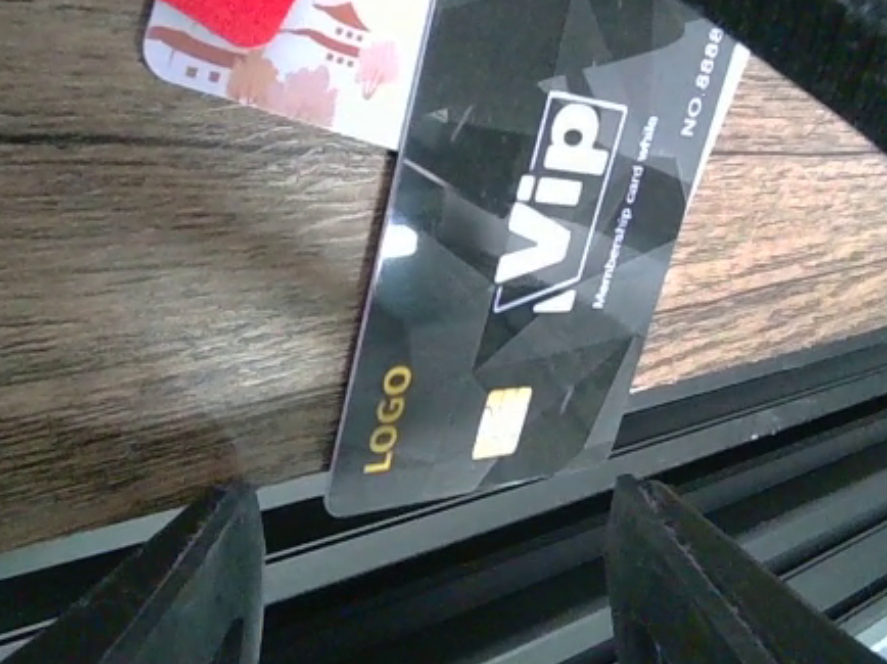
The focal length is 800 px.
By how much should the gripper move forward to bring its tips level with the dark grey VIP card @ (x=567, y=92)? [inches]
About 1.1in along the axis.
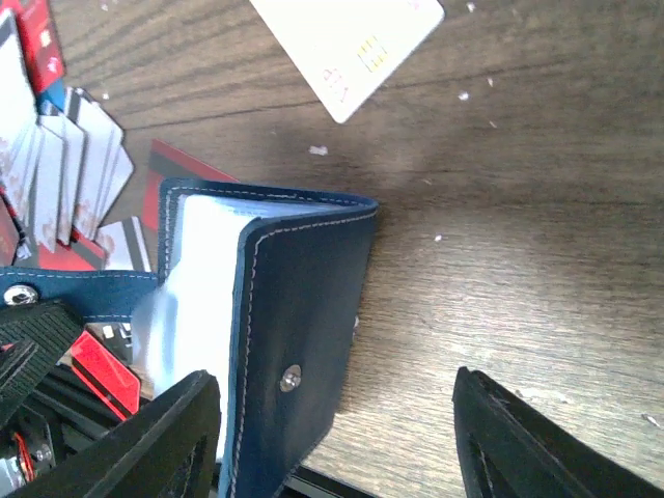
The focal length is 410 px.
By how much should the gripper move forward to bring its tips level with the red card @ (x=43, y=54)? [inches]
About 8.9in along the axis.
